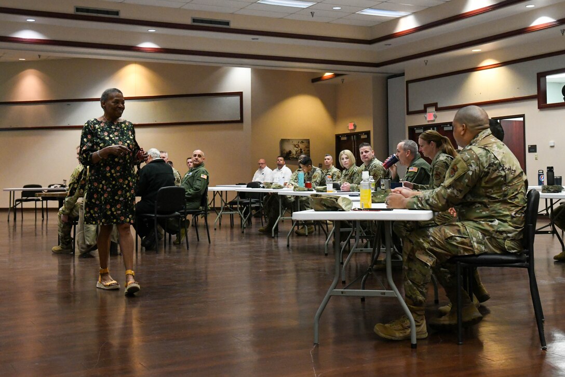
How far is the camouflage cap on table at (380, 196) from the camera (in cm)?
370.3
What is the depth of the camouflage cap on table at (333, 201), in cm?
310.0
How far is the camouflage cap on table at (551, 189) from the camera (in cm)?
576.0
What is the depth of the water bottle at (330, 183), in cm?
672.7
